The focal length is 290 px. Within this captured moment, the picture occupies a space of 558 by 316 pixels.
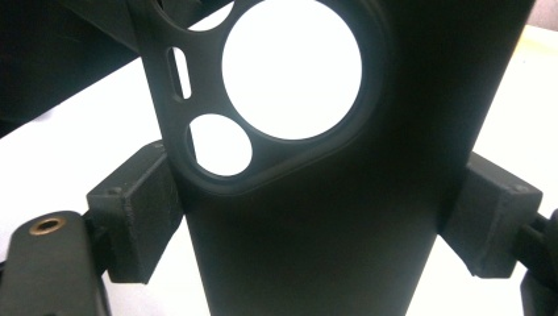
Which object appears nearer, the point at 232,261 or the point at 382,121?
the point at 382,121

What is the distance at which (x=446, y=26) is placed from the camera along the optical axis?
0.06 meters

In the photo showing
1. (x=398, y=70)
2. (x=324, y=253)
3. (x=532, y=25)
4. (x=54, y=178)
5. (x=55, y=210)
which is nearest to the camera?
(x=398, y=70)

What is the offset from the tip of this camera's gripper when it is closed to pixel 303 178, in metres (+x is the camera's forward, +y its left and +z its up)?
(-0.037, 0.002, 0.001)

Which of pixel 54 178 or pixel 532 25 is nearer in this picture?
pixel 54 178

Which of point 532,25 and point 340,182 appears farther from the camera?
point 532,25

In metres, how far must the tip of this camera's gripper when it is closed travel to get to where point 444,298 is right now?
0.14

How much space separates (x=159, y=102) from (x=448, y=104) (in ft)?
0.24

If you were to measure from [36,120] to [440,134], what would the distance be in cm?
47.5

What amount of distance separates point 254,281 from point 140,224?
0.04 meters

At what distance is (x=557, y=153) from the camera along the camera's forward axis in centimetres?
22.3

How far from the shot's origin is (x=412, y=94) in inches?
2.59

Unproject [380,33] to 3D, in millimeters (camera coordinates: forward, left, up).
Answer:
(61, -22, 27)

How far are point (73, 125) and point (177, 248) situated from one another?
239mm

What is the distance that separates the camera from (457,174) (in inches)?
2.95

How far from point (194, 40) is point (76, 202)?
0.29 m

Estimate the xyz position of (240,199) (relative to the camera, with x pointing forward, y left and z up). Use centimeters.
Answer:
(8.0, 1.1, -1.2)

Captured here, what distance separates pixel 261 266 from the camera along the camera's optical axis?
0.09 metres

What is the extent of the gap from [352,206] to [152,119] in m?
0.31

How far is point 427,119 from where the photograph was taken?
68 mm

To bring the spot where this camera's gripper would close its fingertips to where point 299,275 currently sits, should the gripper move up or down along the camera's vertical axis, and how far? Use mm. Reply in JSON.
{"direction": "down", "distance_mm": 31}

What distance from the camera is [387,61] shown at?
0.06 metres

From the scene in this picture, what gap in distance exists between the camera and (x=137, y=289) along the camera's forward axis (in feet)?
0.72

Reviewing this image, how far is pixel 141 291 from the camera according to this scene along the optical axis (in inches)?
8.55

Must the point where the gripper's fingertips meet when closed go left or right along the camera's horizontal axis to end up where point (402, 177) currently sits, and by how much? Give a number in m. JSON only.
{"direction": "right", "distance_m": 0.023}

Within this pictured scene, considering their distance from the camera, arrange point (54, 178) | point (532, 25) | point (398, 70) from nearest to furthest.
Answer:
point (398, 70) < point (54, 178) < point (532, 25)

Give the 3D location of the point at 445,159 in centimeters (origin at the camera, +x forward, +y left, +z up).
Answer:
(7.3, -4.3, -0.1)
